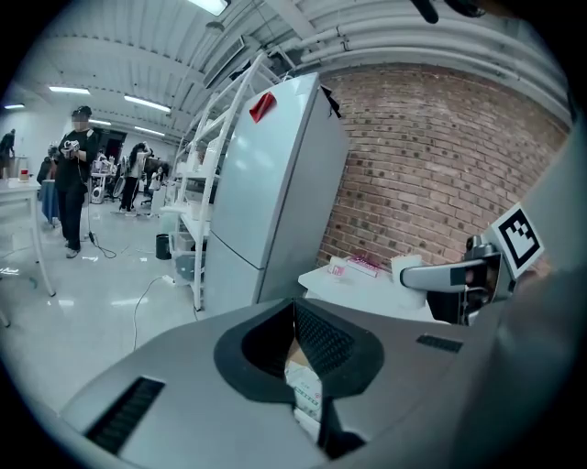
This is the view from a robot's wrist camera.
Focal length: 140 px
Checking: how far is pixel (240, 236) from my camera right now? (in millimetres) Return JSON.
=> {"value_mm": 571}
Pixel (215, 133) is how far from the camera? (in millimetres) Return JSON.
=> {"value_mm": 988}
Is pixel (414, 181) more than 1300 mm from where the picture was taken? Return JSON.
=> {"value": false}
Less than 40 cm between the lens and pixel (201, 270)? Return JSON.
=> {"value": false}
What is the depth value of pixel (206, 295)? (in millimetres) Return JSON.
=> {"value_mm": 840}
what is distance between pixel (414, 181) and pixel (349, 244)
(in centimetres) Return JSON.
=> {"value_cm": 56.7}
